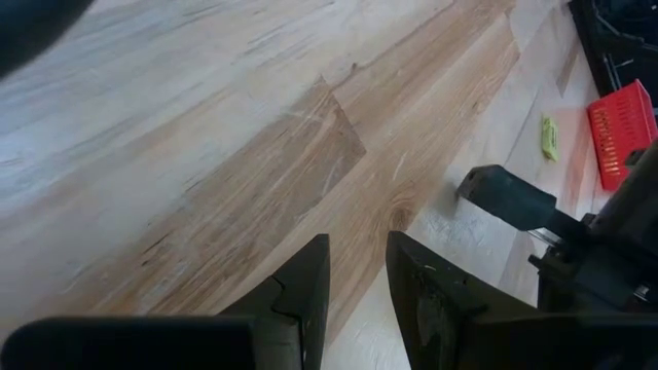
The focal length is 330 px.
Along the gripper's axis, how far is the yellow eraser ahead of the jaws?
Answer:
Around 23.2 centimeters
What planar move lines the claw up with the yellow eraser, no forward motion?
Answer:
Right by 20.5 centimeters / up by 0.0 centimeters
